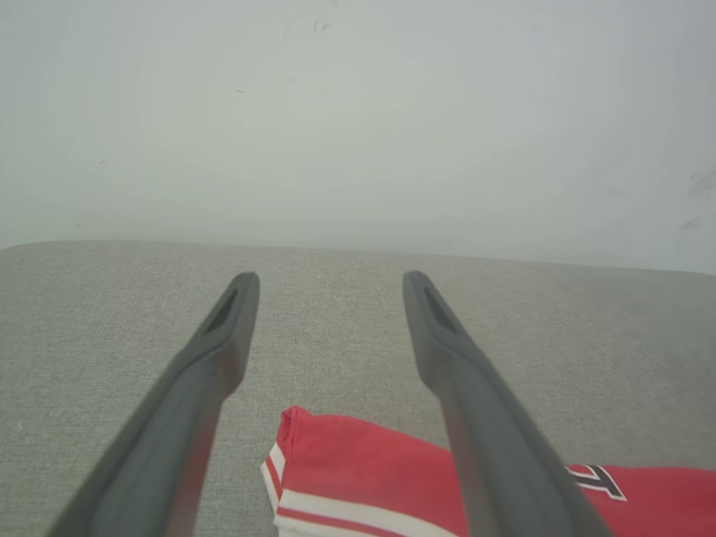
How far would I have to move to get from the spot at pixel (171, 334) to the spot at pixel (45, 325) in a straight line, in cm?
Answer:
11.0
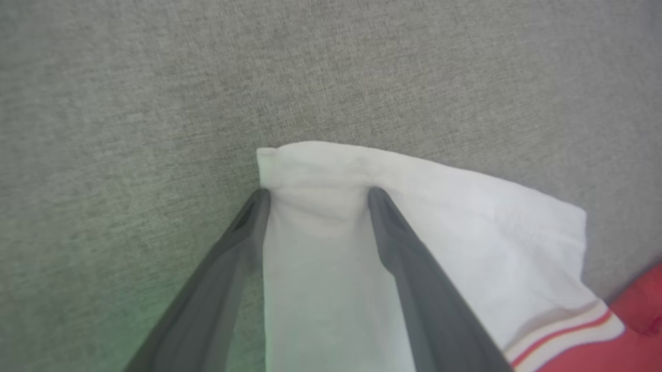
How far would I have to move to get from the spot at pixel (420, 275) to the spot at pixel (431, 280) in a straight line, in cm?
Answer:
0.3
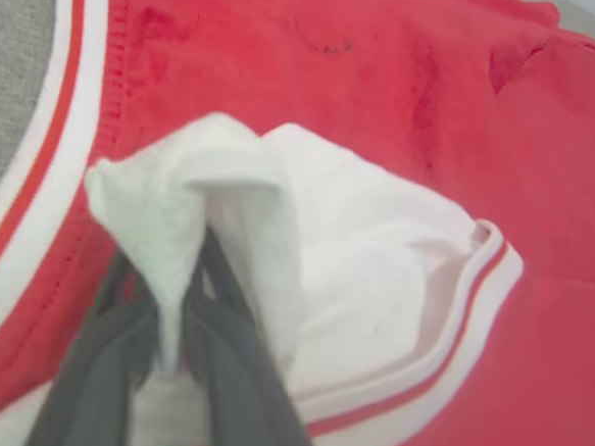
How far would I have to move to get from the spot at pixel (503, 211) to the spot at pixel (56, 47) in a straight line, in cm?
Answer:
16.7
